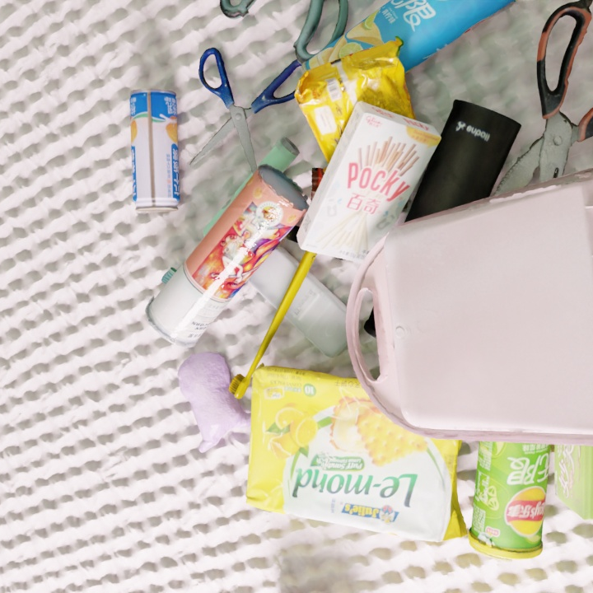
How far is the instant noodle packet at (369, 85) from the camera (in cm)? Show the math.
Edge pixels: (294, 96), (402, 44)
Physical size across the line of sight: about 11.6 cm
Apparent size = sqrt((402 - 294)^2 + (96 - 44)^2) = 120 px
Focal length: about 760 px
Distance = focal length * physical size / apparent size = 760 * 11.6 / 120 = 73.5 cm
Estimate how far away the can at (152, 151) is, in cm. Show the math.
Edge pixels: (152, 91), (156, 211)
Physical size across the line of sight: about 13.8 cm
Apparent size = sqrt((156 - 152)^2 + (211 - 91)^2) = 120 px
Distance = focal length * physical size / apparent size = 760 * 13.8 / 120 = 87.4 cm
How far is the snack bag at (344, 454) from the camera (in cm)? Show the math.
Edge pixels: (250, 433), (455, 472)
Physical size across the line of sight: about 21.8 cm
Apparent size = sqrt((455 - 250)^2 + (472 - 433)^2) = 209 px
Distance = focal length * physical size / apparent size = 760 * 21.8 / 209 = 79.3 cm
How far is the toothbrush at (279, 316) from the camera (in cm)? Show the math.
Edge pixels: (309, 252), (233, 396)
Physical size across the line of sight: about 17.7 cm
Apparent size = sqrt((309 - 233)^2 + (396 - 252)^2) = 163 px
Distance = focal length * physical size / apparent size = 760 * 17.7 / 163 = 82.5 cm
